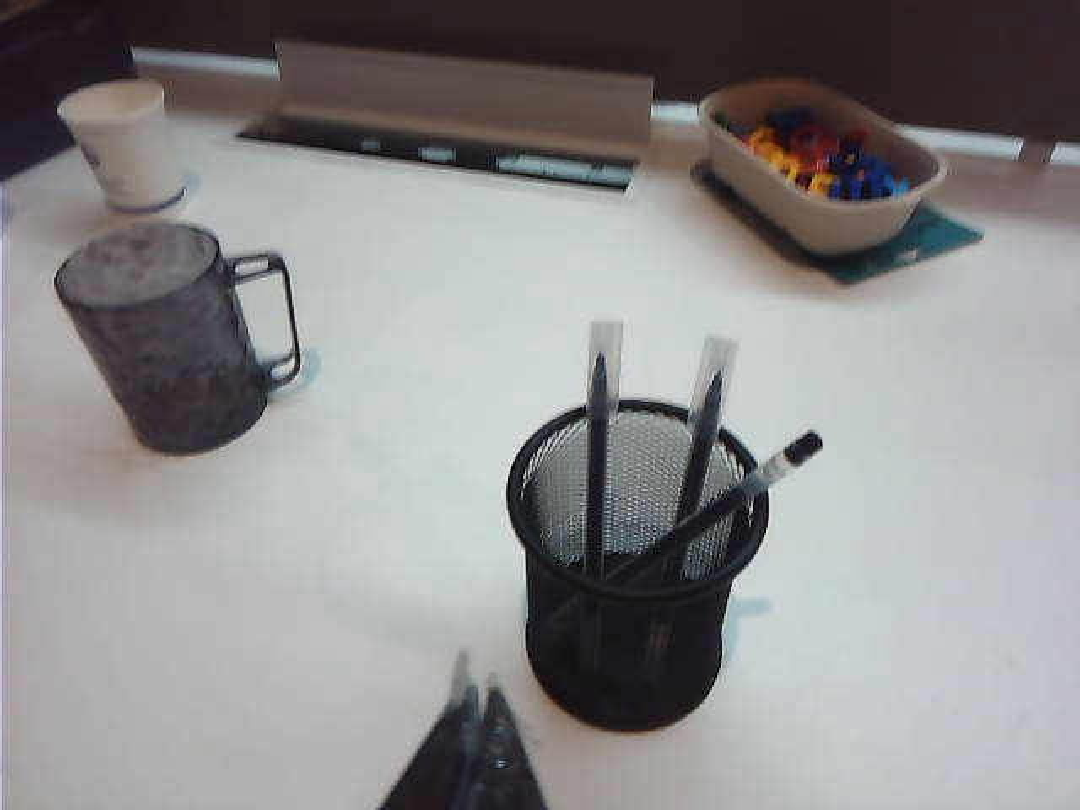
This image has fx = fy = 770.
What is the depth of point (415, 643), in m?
0.331
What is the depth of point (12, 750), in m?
0.300
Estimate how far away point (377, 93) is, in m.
0.733
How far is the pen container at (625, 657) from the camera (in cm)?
30.0
